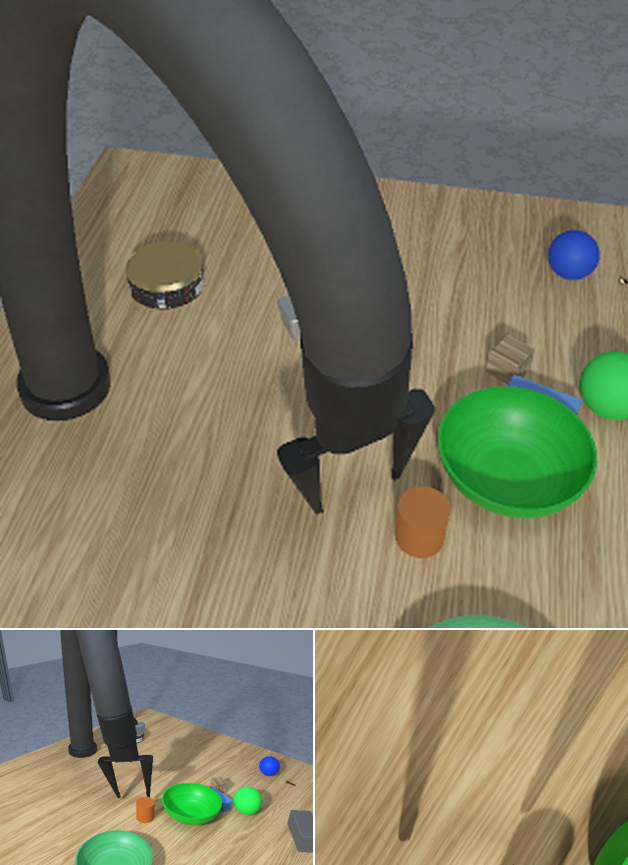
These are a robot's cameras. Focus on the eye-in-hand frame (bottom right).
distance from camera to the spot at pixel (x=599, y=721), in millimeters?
In camera coordinates, the spot at pixel (x=599, y=721) has a depth of 162 millimeters.
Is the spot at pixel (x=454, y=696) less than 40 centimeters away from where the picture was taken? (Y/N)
Y
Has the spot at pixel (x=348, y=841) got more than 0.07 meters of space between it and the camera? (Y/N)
Y
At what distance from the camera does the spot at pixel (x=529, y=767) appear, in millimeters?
The estimated depth of the spot at pixel (x=529, y=767) from the camera is 159 millimeters.
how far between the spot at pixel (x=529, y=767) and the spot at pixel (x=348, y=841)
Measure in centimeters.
The 3D distance between the spot at pixel (x=529, y=767) and the spot at pixel (x=348, y=841) comes to 12.4 centimeters.
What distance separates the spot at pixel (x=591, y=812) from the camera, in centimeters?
The spot at pixel (x=591, y=812) appears at a camera distance of 16.9 centimeters.
